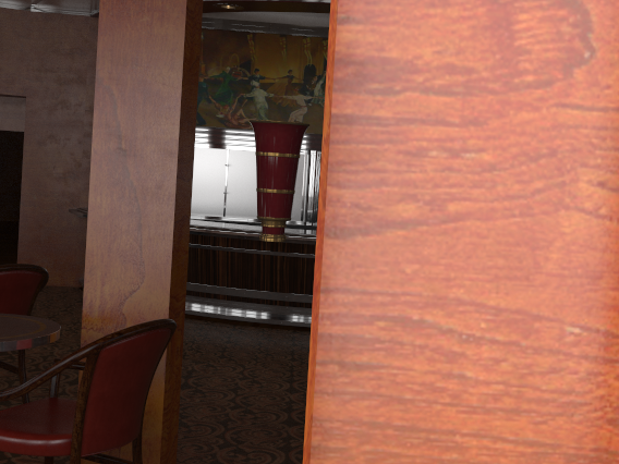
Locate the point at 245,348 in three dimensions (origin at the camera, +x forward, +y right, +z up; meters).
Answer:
(9.36, -0.60, -1.10)

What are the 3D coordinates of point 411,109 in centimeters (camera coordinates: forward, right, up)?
(129, 14, 16)

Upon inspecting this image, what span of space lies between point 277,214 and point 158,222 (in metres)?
2.28

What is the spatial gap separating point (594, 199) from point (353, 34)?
396mm

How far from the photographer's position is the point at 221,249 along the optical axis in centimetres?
1082

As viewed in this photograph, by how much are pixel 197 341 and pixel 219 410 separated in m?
4.25

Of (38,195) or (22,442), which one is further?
(38,195)

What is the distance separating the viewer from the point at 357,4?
1.28 m

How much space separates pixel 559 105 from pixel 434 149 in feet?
0.59

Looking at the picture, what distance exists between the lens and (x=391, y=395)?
1.31 meters

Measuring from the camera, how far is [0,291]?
4656 mm

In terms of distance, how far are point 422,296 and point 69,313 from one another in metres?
10.1

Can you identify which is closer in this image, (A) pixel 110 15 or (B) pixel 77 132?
(A) pixel 110 15

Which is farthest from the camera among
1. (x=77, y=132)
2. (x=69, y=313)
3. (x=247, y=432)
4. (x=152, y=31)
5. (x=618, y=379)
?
(x=77, y=132)

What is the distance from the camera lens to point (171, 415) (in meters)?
4.02

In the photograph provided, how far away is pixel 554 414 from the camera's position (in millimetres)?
1306

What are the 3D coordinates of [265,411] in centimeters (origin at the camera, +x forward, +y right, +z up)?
(539, -24, -98)

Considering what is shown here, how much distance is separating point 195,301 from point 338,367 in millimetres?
9926

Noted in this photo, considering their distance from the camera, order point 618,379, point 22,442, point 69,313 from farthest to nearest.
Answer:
point 69,313
point 22,442
point 618,379

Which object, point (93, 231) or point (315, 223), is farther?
point (315, 223)

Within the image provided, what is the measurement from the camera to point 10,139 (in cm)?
2509

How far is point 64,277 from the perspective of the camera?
1309cm

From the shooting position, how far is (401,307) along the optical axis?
1305 mm
